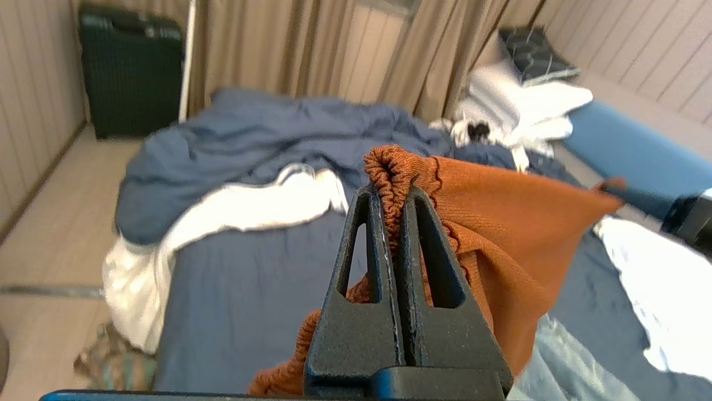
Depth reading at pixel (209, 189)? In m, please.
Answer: Approximately 0.97 m.
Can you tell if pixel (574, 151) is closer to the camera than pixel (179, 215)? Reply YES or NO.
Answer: NO
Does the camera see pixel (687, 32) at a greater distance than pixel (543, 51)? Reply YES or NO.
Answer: NO
